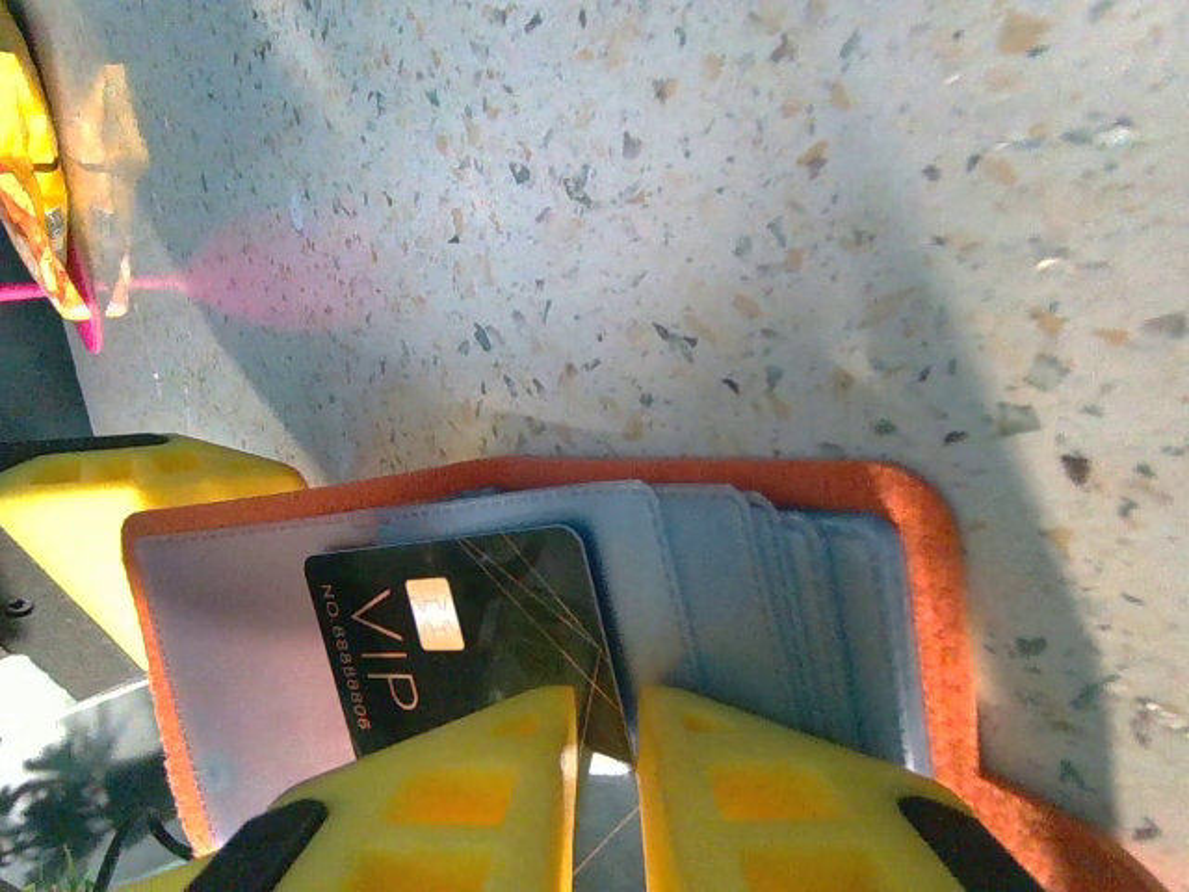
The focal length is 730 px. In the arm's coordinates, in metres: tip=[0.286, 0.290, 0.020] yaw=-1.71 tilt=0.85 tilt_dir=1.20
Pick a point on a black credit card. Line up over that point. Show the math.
Black credit card: pixel (474, 630)
Where the gripper would land: (608, 723)
Error right in the picture ≈ -0.020 m
Error up in the picture ≈ 0.008 m
Picture right, in the arm's axes = (cos(yaw), sin(yaw)) = (cos(-1.71), sin(-1.71)) = (-0.139, -0.990)
Picture up, in the arm's axes = (-sin(yaw), cos(yaw)) = (0.990, -0.139)
Move = error right × picture right + error up × picture up = -0.020 × (-0.139, -0.990) + 0.008 × (0.990, -0.139) = (0.011, 0.019) m
Target = tip + move = (0.286, 0.290) + (0.011, 0.019) = (0.297, 0.309) m
Length of the move = √(0.011² + 0.019²) = 0.022 m
Lined up before the move (within 0.02 m)? 0.022 ≥ 0.02, so no
